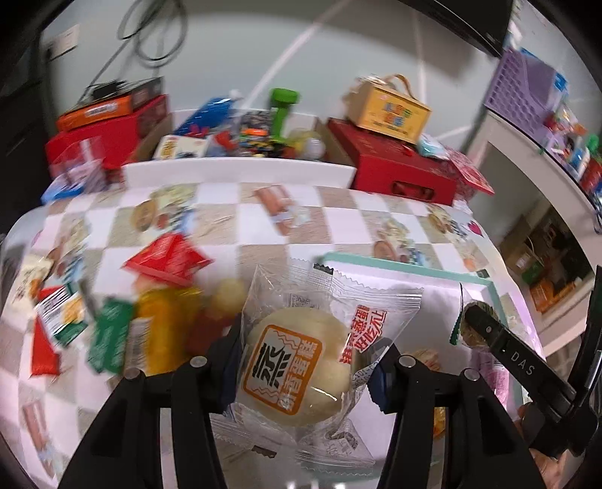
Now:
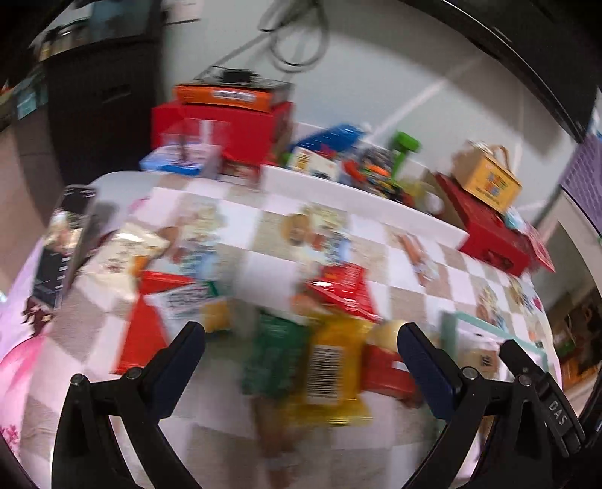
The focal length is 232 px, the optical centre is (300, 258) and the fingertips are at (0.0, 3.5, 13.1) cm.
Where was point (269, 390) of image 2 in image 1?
[107, 367]
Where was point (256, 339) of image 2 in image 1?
[98, 324]
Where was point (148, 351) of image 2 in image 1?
[43, 353]
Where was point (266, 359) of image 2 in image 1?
[103, 340]
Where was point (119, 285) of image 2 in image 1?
[26, 308]
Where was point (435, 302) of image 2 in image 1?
[303, 250]
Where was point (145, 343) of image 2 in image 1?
[41, 348]
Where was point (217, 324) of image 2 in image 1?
[71, 318]
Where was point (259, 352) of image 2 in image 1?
[98, 335]
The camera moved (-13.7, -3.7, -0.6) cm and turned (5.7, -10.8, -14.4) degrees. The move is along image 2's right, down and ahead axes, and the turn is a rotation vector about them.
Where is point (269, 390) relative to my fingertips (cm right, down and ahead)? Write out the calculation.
Match in image 1: (107, 367)
Lens distortion: too large to triangulate
Depth: about 15.9 cm
Right of the camera: about -2.4 cm
Down from the camera: about 10.3 cm
From the fingertips = (right, down, depth) - fingertips = (-2.4, 10.3, 15.9) - (0.0, 3.5, 13.1) = (-2.4, 6.8, 2.8) cm
Between the fingers? no
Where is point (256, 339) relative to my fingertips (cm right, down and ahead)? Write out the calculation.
Match in image 1: (98, 324)
Lens distortion: too large to triangulate
Depth: about 18.6 cm
Right of the camera: about -3.7 cm
Down from the camera: about 6.9 cm
From the fingertips = (right, down, depth) - fingertips = (-3.7, 6.9, 18.6) - (0.0, 3.5, 13.1) = (-3.7, 3.4, 5.5) cm
Between the fingers? no
